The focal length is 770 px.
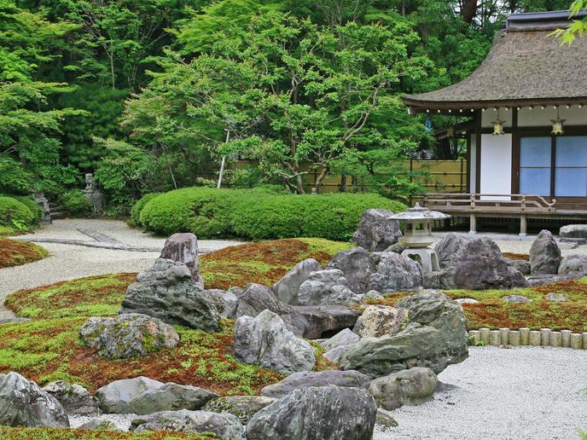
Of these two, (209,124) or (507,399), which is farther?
(209,124)

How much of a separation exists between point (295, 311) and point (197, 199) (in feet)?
39.5

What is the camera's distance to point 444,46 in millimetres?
27025

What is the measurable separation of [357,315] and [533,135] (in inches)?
569

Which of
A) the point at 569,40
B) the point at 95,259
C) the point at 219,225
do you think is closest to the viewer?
the point at 569,40

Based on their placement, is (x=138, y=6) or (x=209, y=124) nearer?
(x=209, y=124)

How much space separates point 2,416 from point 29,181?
1946cm

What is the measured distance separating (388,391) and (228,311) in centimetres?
309

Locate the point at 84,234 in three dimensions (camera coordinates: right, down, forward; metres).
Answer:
(-5.92, 0.40, 21.64)

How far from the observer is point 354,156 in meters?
21.8

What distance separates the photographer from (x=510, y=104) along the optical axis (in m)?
20.5

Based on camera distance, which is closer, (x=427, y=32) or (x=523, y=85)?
(x=523, y=85)

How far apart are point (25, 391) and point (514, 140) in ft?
63.1

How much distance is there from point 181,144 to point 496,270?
15.0 meters

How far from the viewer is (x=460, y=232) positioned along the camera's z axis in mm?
22243

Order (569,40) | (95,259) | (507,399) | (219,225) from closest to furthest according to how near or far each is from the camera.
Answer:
(569,40), (507,399), (95,259), (219,225)

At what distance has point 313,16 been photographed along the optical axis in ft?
83.8

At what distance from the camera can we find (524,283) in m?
12.4

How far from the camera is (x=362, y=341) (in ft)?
24.8

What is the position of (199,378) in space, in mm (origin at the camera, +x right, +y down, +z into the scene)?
(-811, 1362, 6578)

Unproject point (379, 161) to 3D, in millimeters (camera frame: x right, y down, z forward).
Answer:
(2507, -1708, 22843)

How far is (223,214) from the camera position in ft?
66.5

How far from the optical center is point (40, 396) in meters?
5.19
